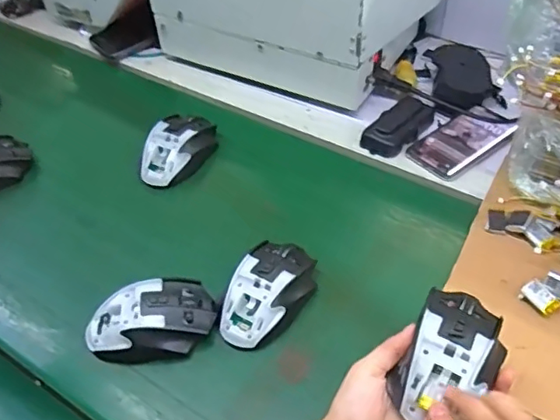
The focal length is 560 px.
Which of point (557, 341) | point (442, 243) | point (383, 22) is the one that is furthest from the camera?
point (383, 22)

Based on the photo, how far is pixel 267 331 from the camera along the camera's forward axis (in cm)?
50.5

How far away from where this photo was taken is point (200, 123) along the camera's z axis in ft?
2.299

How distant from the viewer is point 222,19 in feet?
2.468

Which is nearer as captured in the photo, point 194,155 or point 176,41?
point 194,155

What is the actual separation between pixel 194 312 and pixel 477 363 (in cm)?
25.0

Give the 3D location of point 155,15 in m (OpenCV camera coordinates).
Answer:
(-0.178, -0.277, 0.793)

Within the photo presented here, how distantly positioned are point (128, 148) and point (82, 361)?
0.318 metres

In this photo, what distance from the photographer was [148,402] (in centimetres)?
48.2

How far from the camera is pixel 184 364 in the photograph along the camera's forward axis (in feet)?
1.653

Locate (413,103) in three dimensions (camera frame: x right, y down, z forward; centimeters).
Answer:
(16.9, -13.5, 70.7)

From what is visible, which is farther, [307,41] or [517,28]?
[307,41]

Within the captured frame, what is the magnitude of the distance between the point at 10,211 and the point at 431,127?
0.531 metres

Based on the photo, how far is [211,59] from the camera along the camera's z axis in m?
0.797

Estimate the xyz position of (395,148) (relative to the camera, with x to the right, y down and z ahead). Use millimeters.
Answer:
(139, -74, 673)

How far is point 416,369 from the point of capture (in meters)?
0.393

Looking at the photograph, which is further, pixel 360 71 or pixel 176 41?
pixel 176 41

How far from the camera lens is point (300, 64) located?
0.721m

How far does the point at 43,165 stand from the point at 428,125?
19.71 inches

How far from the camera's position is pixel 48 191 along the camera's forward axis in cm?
69.9

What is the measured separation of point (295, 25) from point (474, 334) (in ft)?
1.448

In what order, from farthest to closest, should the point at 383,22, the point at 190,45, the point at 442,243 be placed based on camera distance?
the point at 190,45, the point at 383,22, the point at 442,243

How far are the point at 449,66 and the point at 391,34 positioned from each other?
4.09 inches
